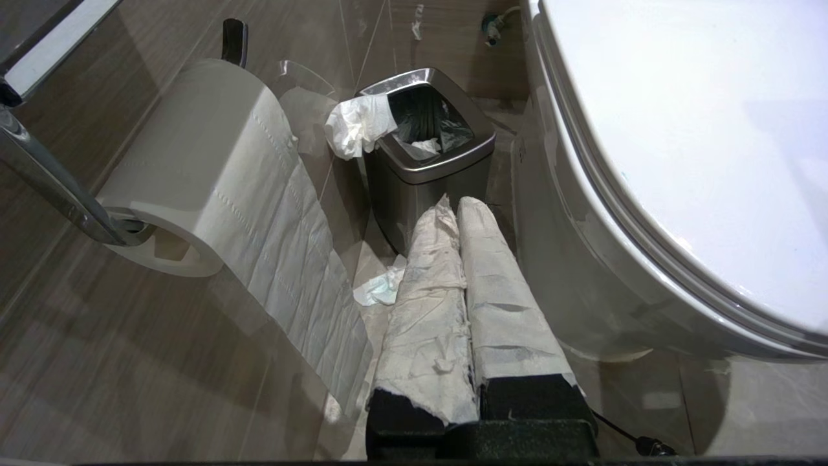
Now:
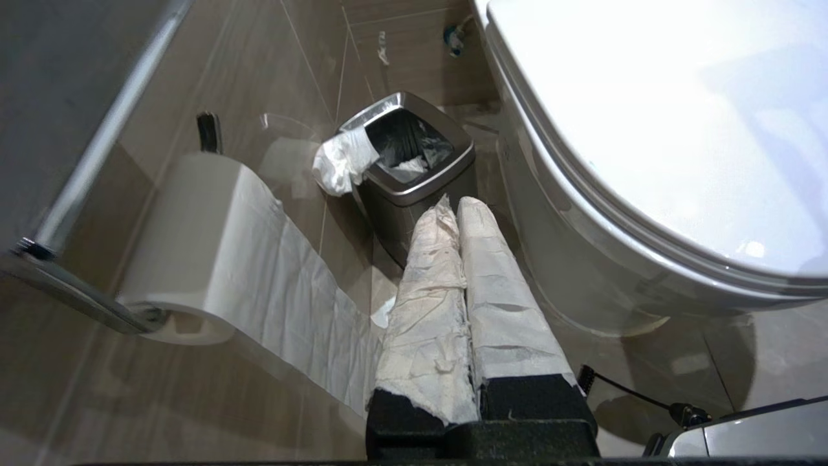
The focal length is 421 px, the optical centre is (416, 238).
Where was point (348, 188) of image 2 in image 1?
[358, 153]
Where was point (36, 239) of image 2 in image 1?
[5, 77]
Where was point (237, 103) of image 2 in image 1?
[264, 32]
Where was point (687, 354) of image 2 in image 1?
[661, 390]
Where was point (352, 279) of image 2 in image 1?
[341, 249]
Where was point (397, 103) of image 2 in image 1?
[424, 79]
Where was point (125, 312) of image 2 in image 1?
[103, 215]
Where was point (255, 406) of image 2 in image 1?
[220, 357]
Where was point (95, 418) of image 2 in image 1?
[42, 333]
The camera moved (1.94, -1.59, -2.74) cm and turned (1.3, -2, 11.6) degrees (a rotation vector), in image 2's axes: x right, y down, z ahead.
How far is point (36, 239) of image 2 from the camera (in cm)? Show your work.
In image 1: (5, 77)
Lens distortion: small
Without the rotation = (5, 77) rotated by (-1.3, 2, -11.6) degrees = (13, 174)
Parallax in y = 174 - 239 = -65 px
Pixels from centre = 174 - 238 = -64 px
Depth = (focal length · move down - pixels from centre · move ahead) / parallax = (421 · (-1.59) - (-64) · (-2.74)) / (-65) = (-669.39 - 175.36) / (-65) = -844.75 / (-65) = 13.0 cm
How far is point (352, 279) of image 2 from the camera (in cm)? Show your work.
In image 1: (341, 249)
Lens distortion: small
Without the rotation = (341, 249) rotated by (-1.3, 2, -11.6) degrees = (361, 272)
Parallax in x = 361 - 352 = 9 px, too small to triangulate
Depth ≈ 80.9 cm
